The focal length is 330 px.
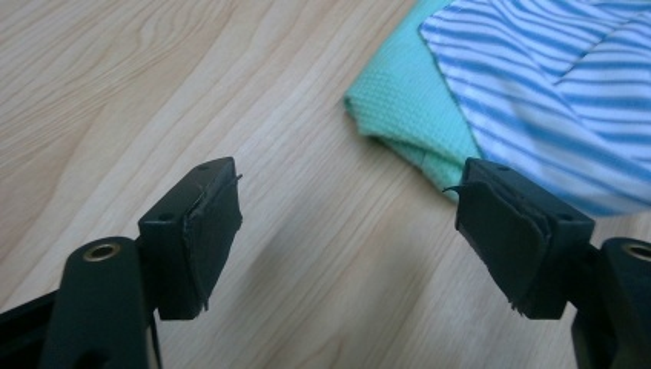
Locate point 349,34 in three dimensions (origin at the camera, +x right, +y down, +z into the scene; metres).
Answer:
(0.012, -0.075, 0.167)

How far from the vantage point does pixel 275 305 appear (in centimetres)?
11.0

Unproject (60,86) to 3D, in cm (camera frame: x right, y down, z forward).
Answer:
(-11.8, -4.4, 14.7)

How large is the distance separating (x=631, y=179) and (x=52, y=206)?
0.697ft

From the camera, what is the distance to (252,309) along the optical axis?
0.109 meters

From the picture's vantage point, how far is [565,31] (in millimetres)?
157

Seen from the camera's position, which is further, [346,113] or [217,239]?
[346,113]

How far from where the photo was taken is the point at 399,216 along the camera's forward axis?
0.412 ft

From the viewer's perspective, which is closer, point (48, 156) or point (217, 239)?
point (217, 239)

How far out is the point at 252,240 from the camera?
0.119 metres

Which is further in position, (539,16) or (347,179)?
(539,16)

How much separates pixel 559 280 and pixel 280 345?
0.259 feet

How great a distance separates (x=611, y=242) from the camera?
65 millimetres

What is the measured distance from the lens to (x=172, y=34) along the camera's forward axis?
6.44 inches

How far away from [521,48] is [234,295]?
0.154 meters

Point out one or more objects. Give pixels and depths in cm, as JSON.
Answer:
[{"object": "green cloth", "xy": [399, 116], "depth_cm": 13.0}]

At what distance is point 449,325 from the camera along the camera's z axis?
0.360 feet

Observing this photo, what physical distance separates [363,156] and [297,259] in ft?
0.162
